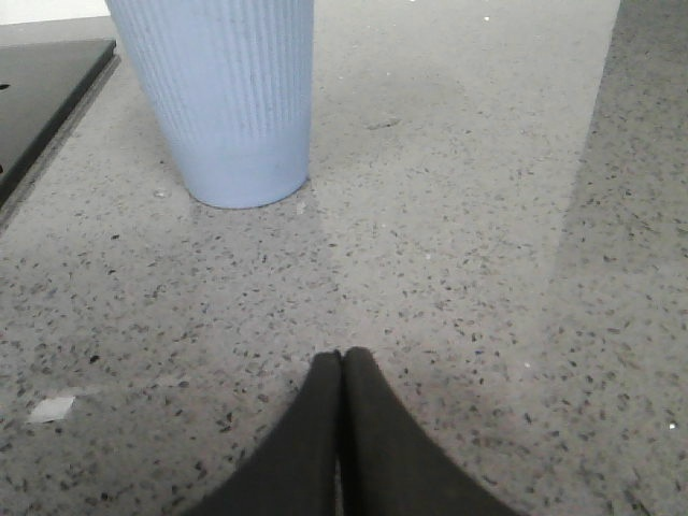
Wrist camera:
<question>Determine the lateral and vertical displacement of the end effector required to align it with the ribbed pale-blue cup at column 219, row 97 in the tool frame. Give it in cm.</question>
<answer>It's 4.5 cm to the left and 5.5 cm up.</answer>
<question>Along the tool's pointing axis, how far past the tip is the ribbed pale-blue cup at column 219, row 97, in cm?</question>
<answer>Something like 9.8 cm.</answer>
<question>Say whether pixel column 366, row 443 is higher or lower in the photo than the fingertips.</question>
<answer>In the photo, pixel column 366, row 443 appears lower than the fingertips.</answer>
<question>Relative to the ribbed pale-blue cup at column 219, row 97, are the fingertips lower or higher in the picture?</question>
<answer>The fingertips are lower in the picture.</answer>
